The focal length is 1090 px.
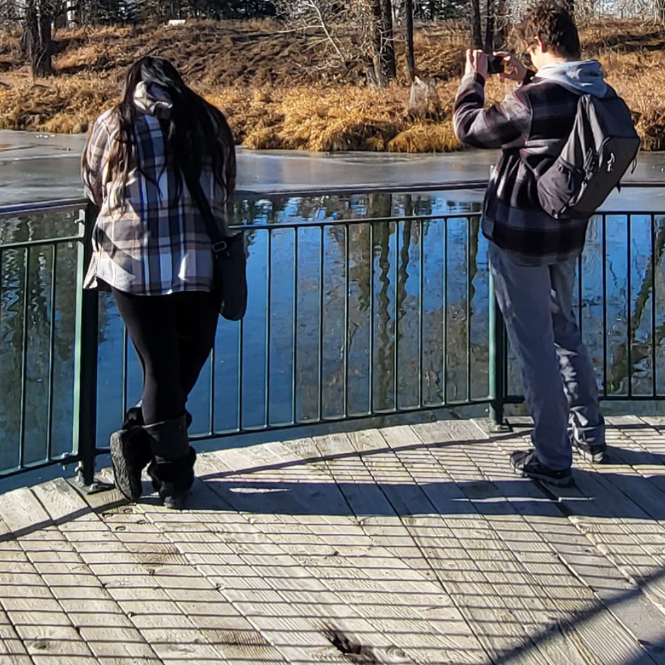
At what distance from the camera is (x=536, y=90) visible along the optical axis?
12.2ft

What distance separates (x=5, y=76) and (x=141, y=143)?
4063 centimetres

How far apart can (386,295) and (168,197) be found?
7414 millimetres

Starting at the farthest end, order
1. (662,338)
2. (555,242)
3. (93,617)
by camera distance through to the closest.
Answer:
1. (662,338)
2. (555,242)
3. (93,617)

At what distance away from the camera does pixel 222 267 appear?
144 inches

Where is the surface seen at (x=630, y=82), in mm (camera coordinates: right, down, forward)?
(6841, -5729, 24565)

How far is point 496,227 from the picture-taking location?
3.91 metres

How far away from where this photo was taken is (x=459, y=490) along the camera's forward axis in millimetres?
4173

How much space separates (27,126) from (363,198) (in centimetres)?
1709

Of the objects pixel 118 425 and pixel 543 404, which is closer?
pixel 543 404

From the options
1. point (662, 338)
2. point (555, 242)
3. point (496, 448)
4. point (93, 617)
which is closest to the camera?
point (93, 617)

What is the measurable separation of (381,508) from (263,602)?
0.82 m

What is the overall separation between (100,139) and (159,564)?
4.62 ft

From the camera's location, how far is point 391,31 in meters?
31.5

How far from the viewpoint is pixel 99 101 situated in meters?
32.3

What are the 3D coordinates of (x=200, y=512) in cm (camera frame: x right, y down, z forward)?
(-48, 64, 397)

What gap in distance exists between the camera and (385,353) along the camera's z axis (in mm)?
9053

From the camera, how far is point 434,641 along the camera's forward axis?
308 cm

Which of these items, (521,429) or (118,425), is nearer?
(521,429)

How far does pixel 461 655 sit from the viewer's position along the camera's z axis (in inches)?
118

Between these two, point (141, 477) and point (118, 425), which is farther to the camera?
point (118, 425)

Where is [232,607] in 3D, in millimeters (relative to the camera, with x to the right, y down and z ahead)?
(-293, 800, 3261)

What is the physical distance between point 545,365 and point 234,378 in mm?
4493
